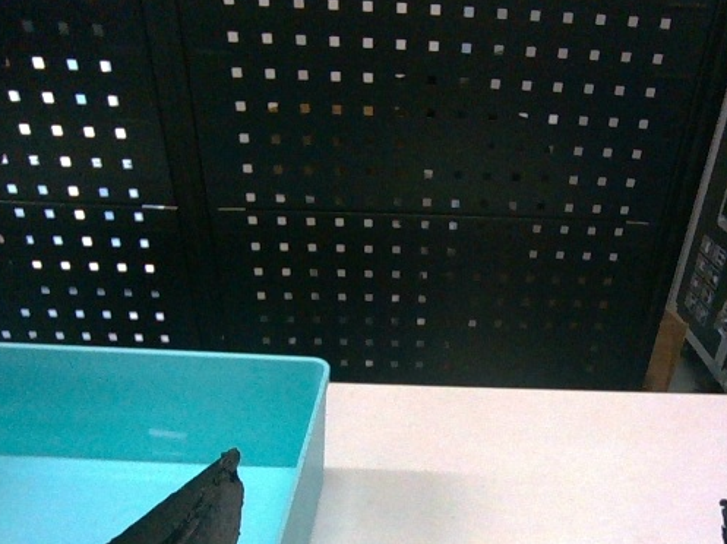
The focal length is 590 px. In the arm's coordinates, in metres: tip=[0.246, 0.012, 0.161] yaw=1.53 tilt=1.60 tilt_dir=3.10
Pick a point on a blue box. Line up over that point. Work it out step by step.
Blue box: at (101, 448)
Where the gripper would land: below the image
Offset right in the image ≈ -0.266 m
Offset up in the image ≈ 0.277 m
Image right, in the arm's axes = (cos(yaw), sin(yaw)) = (cos(1.53), sin(1.53)) = (0.041, 0.999)
Image up, in the arm's axes = (-sin(yaw), cos(yaw)) = (-0.999, 0.041)
Move = offset right * image right + offset up * image up = -0.266 * (0.041, 0.999) + 0.277 * (-0.999, 0.041) = (-0.288, -0.254) m
Target = tip + move = (0.246, 0.012) + (-0.288, -0.254) = (-0.042, -0.242) m
Distance to move = sqrt((-0.288)^2 + (-0.254)^2) = 0.384 m
Lined up to begin with (within 0.02 m)? 0.384 >= 0.02, so no
